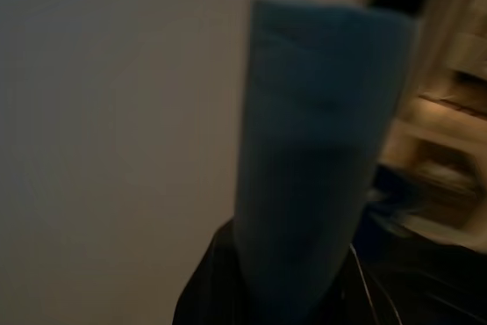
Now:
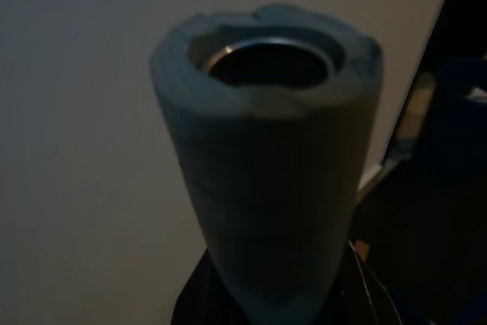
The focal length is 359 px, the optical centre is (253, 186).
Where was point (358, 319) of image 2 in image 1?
on the gripper
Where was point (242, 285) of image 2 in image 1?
on the gripper
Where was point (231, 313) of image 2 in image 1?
on the gripper
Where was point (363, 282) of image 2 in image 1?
on the gripper
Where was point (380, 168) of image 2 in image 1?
hidden
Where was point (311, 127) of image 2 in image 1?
on the gripper
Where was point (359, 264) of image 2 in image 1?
on the gripper
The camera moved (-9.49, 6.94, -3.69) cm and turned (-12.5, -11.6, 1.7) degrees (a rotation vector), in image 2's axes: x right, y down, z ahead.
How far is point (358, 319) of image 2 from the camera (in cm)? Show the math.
Match in image 1: it moves with the camera, so can't triangulate
Estimated depth ≈ 6.4 cm
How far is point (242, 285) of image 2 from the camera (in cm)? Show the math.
Match in image 1: it moves with the camera, so can't triangulate
Estimated depth ≈ 6.4 cm
